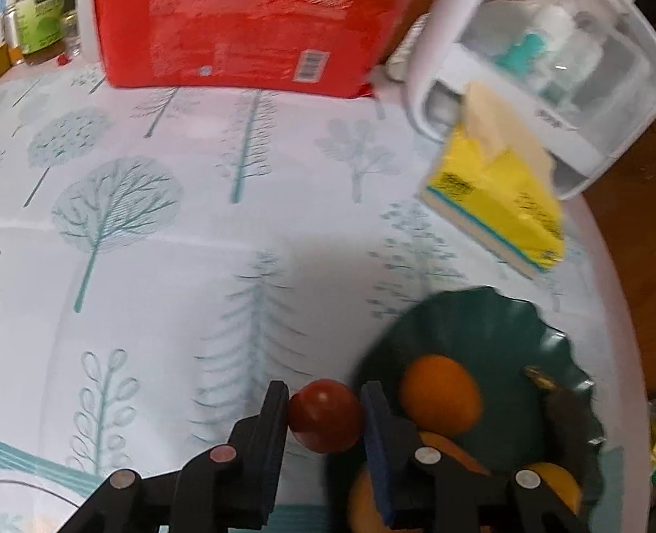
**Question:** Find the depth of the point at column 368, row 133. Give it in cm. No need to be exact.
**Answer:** Approximately 31 cm.

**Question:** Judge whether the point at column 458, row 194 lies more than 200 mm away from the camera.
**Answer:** Yes.

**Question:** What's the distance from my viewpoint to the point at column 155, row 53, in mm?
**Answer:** Approximately 232 mm.

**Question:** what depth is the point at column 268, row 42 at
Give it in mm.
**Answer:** Approximately 251 mm.

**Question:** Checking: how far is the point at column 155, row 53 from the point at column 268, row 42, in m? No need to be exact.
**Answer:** Approximately 0.10 m.

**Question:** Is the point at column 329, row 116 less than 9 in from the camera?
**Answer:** No.

